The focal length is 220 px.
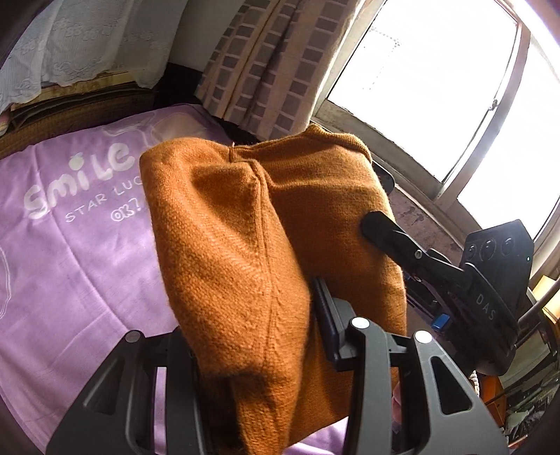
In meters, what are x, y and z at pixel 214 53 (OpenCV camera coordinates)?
(-0.189, -0.525, 0.459)

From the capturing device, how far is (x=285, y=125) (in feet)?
1.506

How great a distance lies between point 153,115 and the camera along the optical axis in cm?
40.1

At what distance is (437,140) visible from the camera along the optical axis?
511mm

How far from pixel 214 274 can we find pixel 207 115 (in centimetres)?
56.5

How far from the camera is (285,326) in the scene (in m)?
0.080

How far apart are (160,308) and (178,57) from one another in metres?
0.783

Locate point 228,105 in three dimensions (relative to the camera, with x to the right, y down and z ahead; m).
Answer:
(-0.122, -0.309, 0.464)

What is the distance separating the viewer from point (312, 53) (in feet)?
1.149

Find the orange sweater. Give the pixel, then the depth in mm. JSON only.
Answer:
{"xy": [252, 245], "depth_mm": 96}

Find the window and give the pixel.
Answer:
(438, 91)

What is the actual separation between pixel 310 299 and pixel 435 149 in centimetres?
71.6

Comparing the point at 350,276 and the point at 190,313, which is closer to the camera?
the point at 190,313

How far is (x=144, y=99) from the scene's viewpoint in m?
0.526

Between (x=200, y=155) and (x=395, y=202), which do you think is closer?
(x=200, y=155)

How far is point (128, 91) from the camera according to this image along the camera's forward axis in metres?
0.454

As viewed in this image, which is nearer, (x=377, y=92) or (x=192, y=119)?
(x=192, y=119)

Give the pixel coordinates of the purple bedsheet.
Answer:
(70, 245)

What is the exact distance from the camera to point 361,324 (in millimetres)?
76

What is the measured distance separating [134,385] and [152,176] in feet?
0.319
